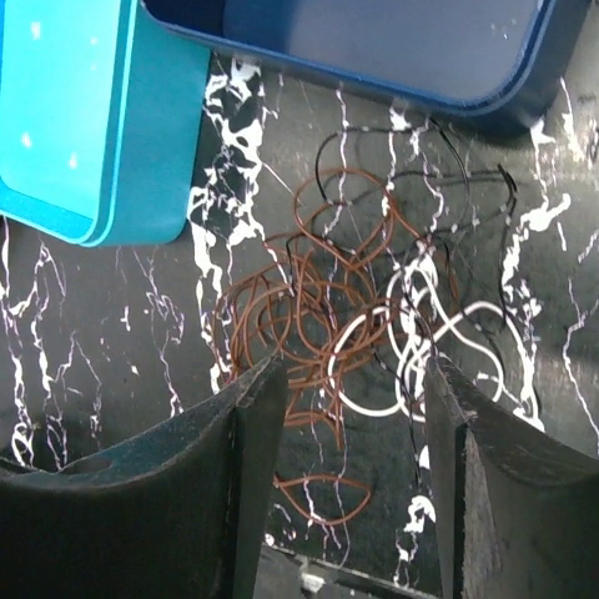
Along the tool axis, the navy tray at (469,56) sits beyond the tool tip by 15 cm.
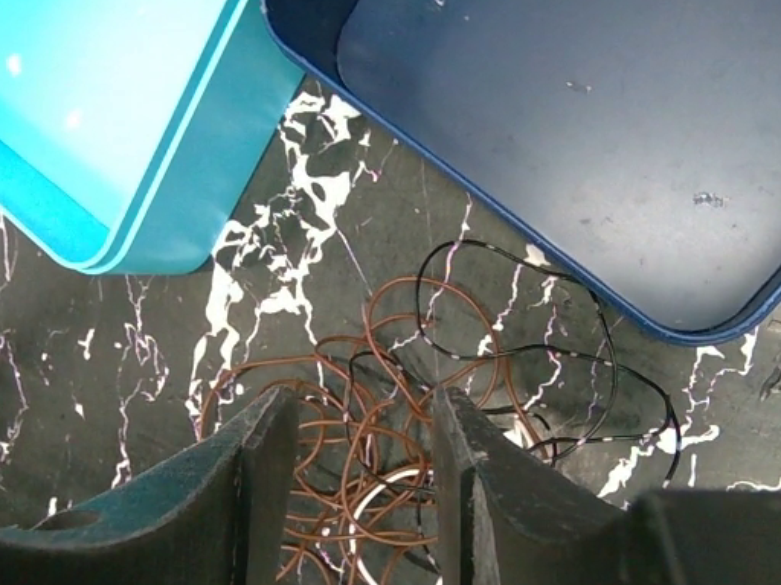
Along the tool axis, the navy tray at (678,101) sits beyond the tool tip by 12 cm.
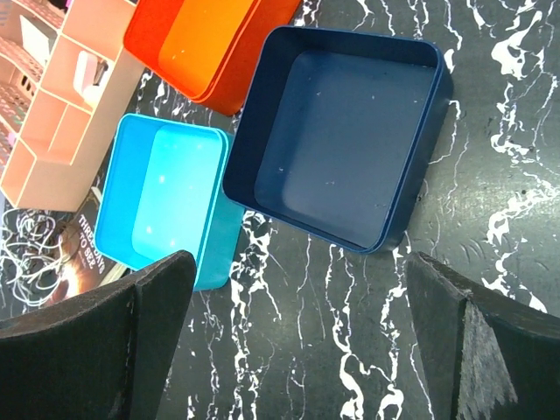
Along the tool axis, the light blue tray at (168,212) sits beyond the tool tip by 25 cm.
